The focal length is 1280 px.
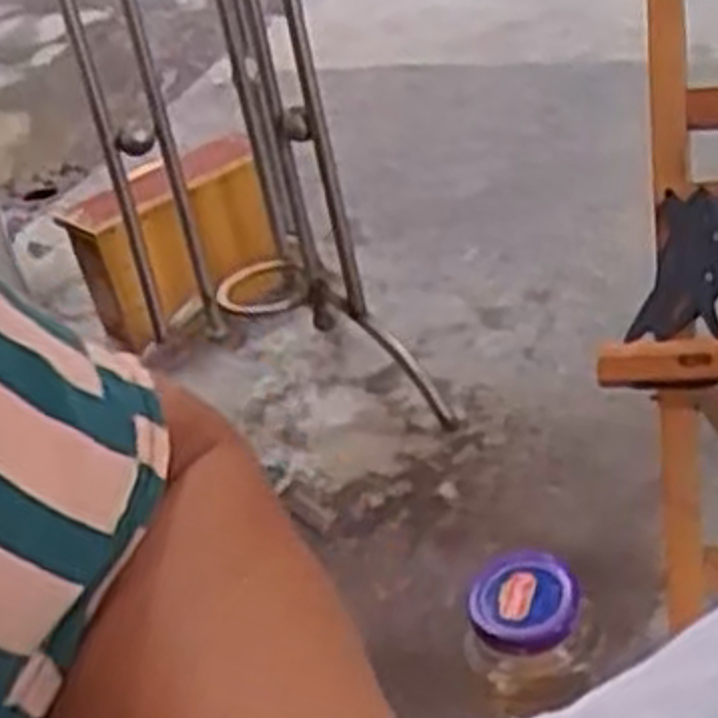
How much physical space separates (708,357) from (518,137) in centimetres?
109.0

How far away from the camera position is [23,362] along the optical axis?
0.30 metres

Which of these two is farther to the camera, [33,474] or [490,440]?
[490,440]

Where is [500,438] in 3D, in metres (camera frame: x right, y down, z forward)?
(0.139, 0.077, 1.269)

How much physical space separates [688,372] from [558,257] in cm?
72.0

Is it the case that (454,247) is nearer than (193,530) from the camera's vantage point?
No

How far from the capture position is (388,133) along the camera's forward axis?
1.90 meters

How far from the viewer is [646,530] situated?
1122 mm

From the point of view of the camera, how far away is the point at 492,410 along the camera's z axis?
4.297 ft

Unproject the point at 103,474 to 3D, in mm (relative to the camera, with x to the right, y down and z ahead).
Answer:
(-56, 25, 307)

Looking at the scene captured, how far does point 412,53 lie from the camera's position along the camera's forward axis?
82.85 inches

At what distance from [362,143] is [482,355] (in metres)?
0.60

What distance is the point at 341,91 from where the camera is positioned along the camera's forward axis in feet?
6.59

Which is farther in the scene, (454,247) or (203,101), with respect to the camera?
(203,101)

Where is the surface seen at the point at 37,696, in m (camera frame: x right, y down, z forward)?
(-0.071, 0.074, 0.317)

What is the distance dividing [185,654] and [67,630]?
0.03m

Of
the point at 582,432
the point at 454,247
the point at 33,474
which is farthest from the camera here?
the point at 454,247

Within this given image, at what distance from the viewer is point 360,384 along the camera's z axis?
138.6 cm

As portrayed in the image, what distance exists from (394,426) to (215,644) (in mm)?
1035

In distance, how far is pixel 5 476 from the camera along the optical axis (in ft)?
0.95

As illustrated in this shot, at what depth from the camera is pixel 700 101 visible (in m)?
0.96

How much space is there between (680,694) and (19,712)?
21.2cm

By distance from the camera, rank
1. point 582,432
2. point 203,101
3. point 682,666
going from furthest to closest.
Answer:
point 203,101
point 582,432
point 682,666
